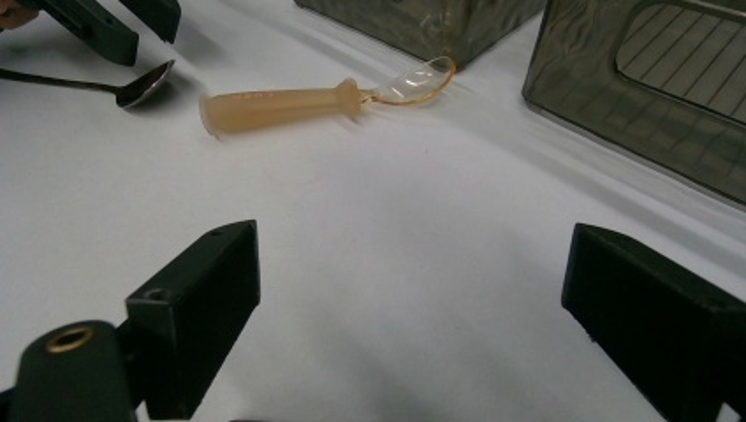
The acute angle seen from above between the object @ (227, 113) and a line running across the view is 19 degrees.
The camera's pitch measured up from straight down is 37 degrees.
